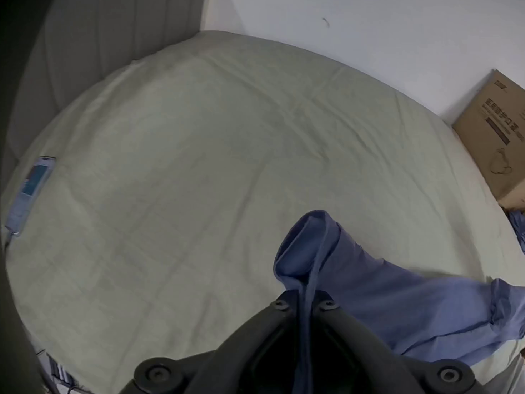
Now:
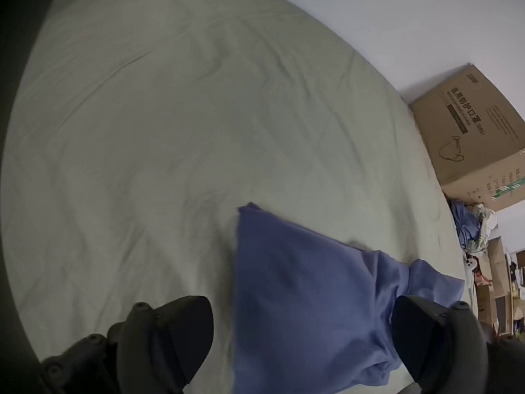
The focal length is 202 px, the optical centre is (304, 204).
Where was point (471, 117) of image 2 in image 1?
[509, 125]
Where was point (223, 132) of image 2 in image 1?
[354, 218]
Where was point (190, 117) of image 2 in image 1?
[330, 211]
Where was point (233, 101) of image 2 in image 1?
[349, 189]
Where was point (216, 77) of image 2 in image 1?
[329, 170]
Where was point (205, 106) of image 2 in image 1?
[335, 200]
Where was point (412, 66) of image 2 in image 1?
[446, 90]
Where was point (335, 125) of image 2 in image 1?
[413, 185]
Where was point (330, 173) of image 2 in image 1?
[420, 228]
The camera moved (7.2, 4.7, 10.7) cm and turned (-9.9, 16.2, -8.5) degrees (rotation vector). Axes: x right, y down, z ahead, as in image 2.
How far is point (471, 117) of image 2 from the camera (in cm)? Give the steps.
In image 1: (509, 125)
Lens distortion: too large to triangulate
Estimated depth ≈ 66.8 cm
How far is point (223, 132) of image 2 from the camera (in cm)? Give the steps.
In image 1: (354, 218)
Lens distortion: too large to triangulate
Estimated depth ≈ 18.7 cm
